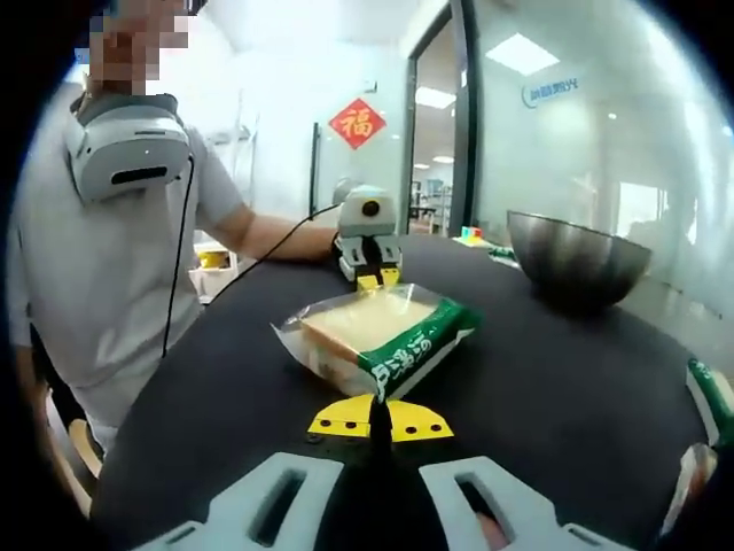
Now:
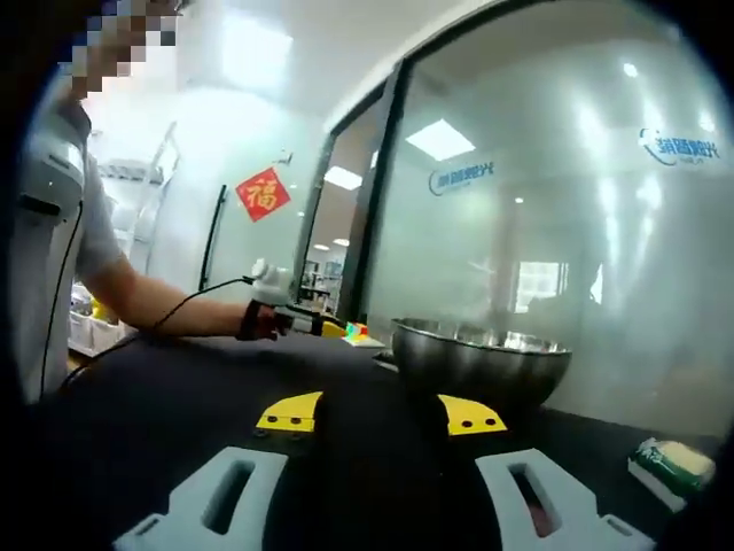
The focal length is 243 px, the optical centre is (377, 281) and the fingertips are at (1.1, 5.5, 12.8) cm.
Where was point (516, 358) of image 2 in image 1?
[607, 242]
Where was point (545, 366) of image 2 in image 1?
[628, 257]
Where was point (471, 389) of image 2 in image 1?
[567, 273]
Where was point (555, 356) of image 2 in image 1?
[638, 248]
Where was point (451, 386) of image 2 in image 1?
[552, 267]
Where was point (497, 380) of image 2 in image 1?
[591, 260]
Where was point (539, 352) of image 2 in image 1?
[625, 240]
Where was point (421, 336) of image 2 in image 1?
[531, 220]
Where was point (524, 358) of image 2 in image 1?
[613, 243]
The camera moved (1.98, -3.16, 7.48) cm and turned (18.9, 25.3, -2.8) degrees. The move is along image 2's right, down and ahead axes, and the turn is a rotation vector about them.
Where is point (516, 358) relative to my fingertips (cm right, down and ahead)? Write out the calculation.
Same point in image 1: (607, 242)
Lens distortion: too large to triangulate
Depth ≈ 19.9 cm
Right of the camera ≈ 13.4 cm
Down from the camera ≈ 7.4 cm
From the fingertips = (right, down, depth) - fingertips = (13.4, 7.4, 19.9) - (1.1, 5.5, 12.8) = (12.3, 1.9, 7.1) cm
Is that point where the fingertips would close? no
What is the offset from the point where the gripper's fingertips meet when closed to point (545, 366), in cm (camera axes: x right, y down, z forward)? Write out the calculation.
Same point in image 1: (628, 257)
Lens distortion: too large to triangulate
Depth ≈ 19.7 cm
Right of the camera ≈ 17.4 cm
Down from the camera ≈ 8.8 cm
From the fingertips = (right, down, depth) - fingertips = (17.4, 8.8, 19.7) - (1.1, 5.5, 12.8) = (16.3, 3.3, 6.9) cm
Is that point where the fingertips would close? no
